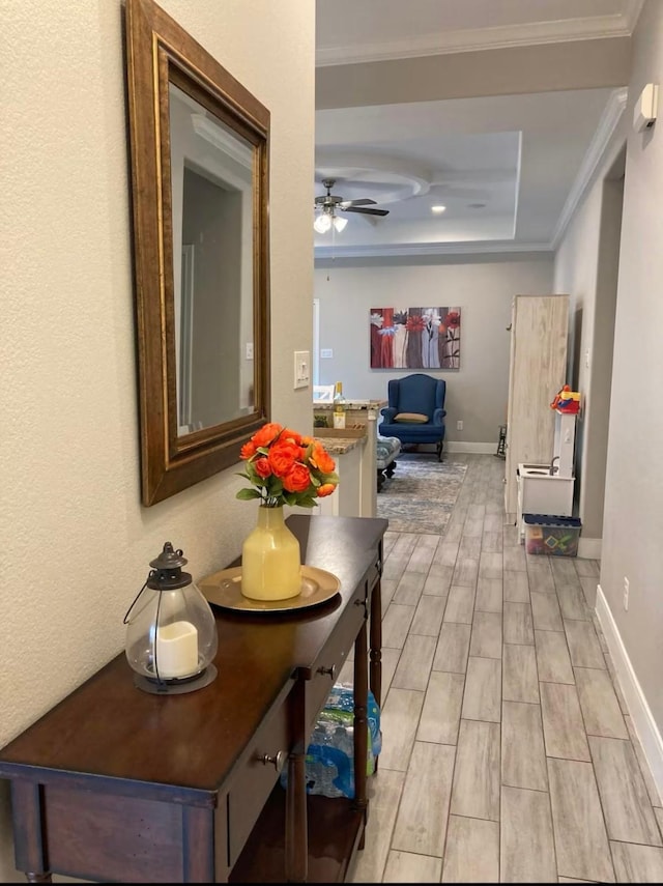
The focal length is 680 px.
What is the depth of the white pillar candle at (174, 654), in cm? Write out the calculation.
Edge pixels: (178, 621), (177, 679)
Actual size: about 8.8 cm
Size in the image = sqrt((178 - 177)^2 + (679 - 621)^2) = 58 px
Distance = focal length * actual size / size in the image = 680 * 8.8 / 58 = 103.2 cm
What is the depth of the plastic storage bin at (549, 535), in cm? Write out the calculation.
Edge pixels: (524, 535), (580, 535)
Actual size: about 36.8 cm
Size in the image = 580 - 524 = 56 px
Distance = focal length * actual size / size in the image = 680 * 36.8 / 56 = 446.9 cm
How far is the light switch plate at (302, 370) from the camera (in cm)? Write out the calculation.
Edge pixels: (302, 350), (302, 389)
Actual size: about 12.4 cm
Size in the image = 389 - 350 = 39 px
Distance = focal length * actual size / size in the image = 680 * 12.4 / 39 = 216.2 cm
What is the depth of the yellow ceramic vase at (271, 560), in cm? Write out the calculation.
Edge pixels: (271, 507), (271, 602)
Actual size: about 19.2 cm
Size in the image = 602 - 507 = 95 px
Distance = focal length * actual size / size in the image = 680 * 19.2 / 95 = 137.4 cm
